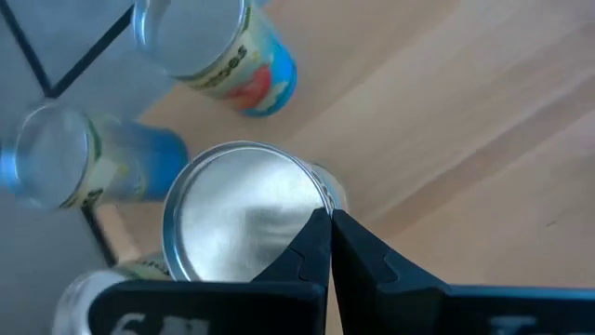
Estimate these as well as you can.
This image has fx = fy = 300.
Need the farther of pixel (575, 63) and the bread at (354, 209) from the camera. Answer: No bread in view, so I can't say.
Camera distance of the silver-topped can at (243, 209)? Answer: 127 mm or so.
